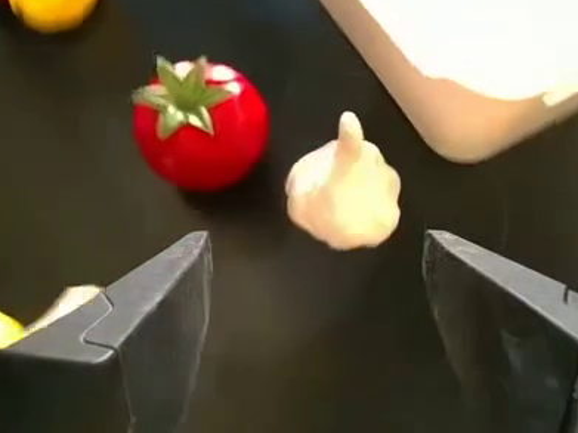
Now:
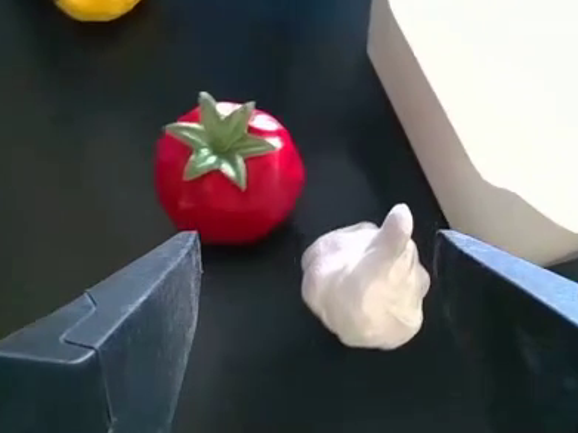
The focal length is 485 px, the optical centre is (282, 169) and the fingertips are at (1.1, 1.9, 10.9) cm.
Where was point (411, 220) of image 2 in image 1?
[358, 123]
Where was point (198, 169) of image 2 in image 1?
[170, 126]
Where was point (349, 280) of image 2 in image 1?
[323, 191]
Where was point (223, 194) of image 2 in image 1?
[198, 144]
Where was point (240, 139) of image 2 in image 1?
[201, 93]
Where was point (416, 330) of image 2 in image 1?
[394, 223]
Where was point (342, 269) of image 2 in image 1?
[315, 184]
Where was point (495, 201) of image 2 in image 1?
[441, 93]
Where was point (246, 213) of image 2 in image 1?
[222, 157]
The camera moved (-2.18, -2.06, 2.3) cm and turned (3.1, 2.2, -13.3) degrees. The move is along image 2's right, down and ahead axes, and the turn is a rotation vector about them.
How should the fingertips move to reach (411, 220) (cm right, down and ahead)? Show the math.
Same point in image 1: (358, 123)
Lens distortion: small
Corrected for the turn = (358, 123) rotated by (-3.1, -2.2, 13.3) degrees = (344, 166)
Shift in x = 344 - 411 = -67 px
Pixels from centre = 344 - 282 = 62 px
Depth = (focal length * move right - pixels from centre * move ahead) / shift = (485 * (-2.18) - 62 * 2.3) / (-67) = (-1057.3 - 142.6) / (-67) = -1199.9 / (-67) = 17.9 cm
Right of the camera = (x - centre x) * depth / focal length = (411 - 282) * 17.9 / 485 = 4.8 cm
Down from the camera = (y - centre y) * depth / focal length = (220 - 169) * 17.9 / 485 = 1.9 cm
Offset = (right, down, depth) - fingertips = (4.8, 1.9, 17.9) - (1.1, 1.9, 10.9) = (3.7, 0.0, 7.0) cm
Would the fingertips close on that exact spot? no
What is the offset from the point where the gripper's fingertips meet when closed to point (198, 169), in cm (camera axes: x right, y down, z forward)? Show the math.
Same point in image 1: (170, 126)
Lens distortion: small
Corrected for the turn = (170, 126) rotated by (-3.1, -2.2, 13.3) degrees = (161, 125)
Shift in y = 125 - 169 = -44 px
Pixels from centre = 125 - 169 = -44 px
Depth = (focal length * move down - pixels from centre * move ahead) / shift = (485 * (-2.06) - (-44) * 2.3) / (-44) = (-999.1 - (-101.2)) / (-44) = -897.9 / (-44) = 20.4 cm
Right of the camera = (x - centre x) * depth / focal length = (198 - 282) * 20.4 / 485 = -3.5 cm
Down from the camera = (y - centre y) * depth / focal length = (169 - 169) * 20.4 / 485 = 0.0 cm
Offset = (right, down, depth) - fingertips = (-3.5, 0.0, 20.4) - (1.1, 1.9, 10.9) = (-4.6, -1.9, 9.5) cm
Would the fingertips close on that exact spot? no
